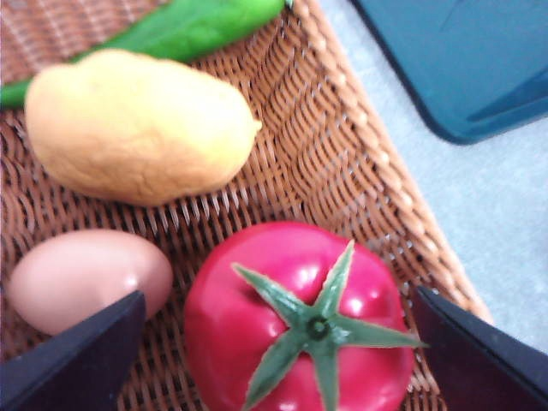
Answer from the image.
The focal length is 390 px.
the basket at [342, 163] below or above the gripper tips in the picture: above
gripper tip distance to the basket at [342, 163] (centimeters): 8
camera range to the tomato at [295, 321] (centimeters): 12
